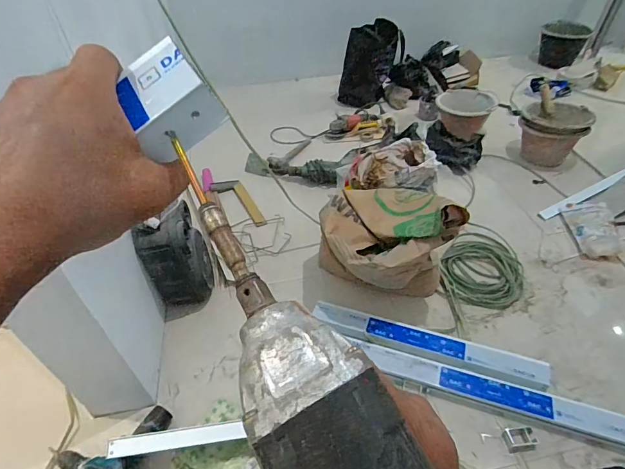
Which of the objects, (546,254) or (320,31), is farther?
(320,31)

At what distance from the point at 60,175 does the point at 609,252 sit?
1447 millimetres

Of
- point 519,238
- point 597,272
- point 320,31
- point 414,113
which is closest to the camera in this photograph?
point 597,272

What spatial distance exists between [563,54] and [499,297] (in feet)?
6.001

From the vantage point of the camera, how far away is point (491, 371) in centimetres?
91.7

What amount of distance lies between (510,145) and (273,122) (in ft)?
4.096

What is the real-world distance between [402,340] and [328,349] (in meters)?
0.900

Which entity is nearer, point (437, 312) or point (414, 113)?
point (437, 312)

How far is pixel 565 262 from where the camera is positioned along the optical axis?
126.5cm

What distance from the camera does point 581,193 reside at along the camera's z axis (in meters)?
1.410

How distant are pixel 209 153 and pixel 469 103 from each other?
113.7 centimetres

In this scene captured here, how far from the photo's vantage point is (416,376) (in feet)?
3.031

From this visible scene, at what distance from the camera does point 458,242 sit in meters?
1.300

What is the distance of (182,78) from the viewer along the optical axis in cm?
23.5

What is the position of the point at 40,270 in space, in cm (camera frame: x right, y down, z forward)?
(-13.6, 1.8, 19.5)

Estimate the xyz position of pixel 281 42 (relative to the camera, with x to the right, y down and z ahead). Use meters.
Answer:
(-0.167, -1.042, 2.103)

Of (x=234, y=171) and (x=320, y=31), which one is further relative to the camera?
(x=320, y=31)

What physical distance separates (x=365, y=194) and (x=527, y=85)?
59.10 inches

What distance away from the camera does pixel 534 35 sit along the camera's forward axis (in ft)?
7.500

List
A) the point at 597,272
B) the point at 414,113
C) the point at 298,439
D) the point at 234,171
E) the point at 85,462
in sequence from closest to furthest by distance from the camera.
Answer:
the point at 298,439
the point at 85,462
the point at 597,272
the point at 234,171
the point at 414,113

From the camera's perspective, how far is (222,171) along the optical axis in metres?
1.629

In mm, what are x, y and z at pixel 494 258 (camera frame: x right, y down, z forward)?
(556, 73, 1183)

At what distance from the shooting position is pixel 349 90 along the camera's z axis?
2010 millimetres
